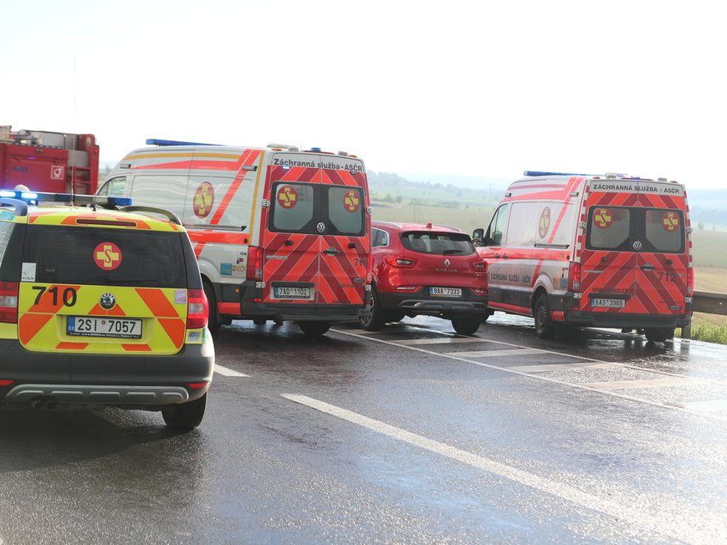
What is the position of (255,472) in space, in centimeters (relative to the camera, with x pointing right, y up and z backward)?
(-66, -123, -671)

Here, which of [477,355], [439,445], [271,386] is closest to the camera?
[439,445]

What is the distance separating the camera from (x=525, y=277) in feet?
57.5

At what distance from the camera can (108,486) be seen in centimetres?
621

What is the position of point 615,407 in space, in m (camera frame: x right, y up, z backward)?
(2.32, -1.25, -10.09)

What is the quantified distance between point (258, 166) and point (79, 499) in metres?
8.53

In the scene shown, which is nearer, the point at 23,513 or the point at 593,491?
the point at 23,513

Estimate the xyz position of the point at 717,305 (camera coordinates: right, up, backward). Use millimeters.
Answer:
(6023, -562, -18630)

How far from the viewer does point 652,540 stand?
5536 millimetres

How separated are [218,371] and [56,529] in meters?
5.84

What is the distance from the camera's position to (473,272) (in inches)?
642

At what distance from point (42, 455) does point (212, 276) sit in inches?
293

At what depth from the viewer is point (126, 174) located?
52.8 feet

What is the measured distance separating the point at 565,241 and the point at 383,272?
8.99 feet

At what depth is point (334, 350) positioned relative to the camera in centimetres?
1377

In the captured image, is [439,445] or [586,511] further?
[439,445]

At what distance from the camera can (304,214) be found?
46.5 ft

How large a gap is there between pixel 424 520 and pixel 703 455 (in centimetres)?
303

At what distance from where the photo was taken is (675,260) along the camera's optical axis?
53.0 ft

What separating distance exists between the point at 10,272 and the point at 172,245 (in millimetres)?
1102

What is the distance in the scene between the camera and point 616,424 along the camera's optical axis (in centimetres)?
915

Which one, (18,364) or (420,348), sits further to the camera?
(420,348)

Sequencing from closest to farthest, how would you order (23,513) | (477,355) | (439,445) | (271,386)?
(23,513)
(439,445)
(271,386)
(477,355)
